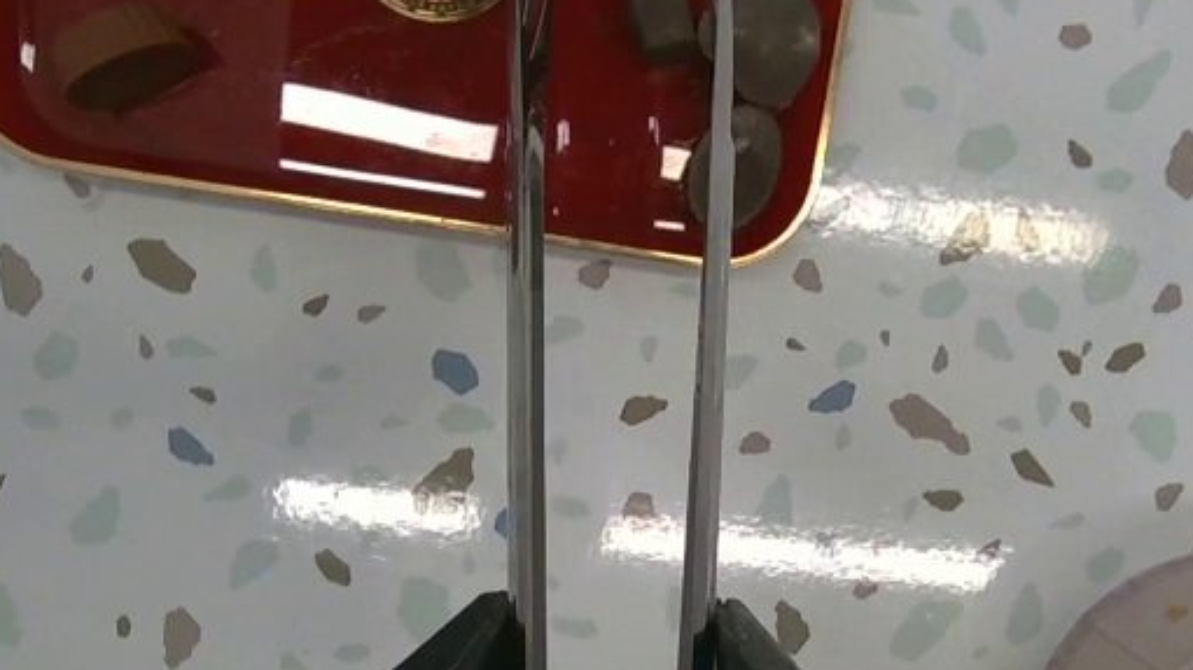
Input: Taking min over x of the image's centre point and the red tray at (353,92), which would be picked, the centre or the object? Format: JSON
Output: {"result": "the object"}
Input: If someone looks at a mirrored copy of this photo, which side, left or right, should they search for the red tray at (353,92)? Format: JSON
Output: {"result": "right"}
